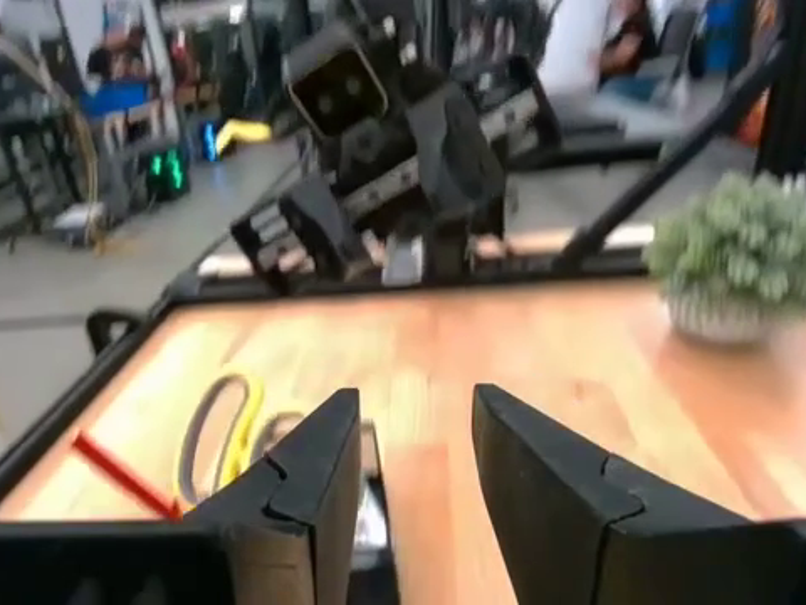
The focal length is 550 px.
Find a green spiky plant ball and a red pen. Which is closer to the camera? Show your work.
Green spiky plant ball: pixel (753, 252), depth ≈ 43.3 cm
Red pen: pixel (123, 479), depth ≈ 22.7 cm
Depths: 22.7 < 43.3
Closer to the camera: red pen
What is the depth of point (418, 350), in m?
0.556
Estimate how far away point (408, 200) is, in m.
0.302
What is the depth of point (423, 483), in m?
0.390
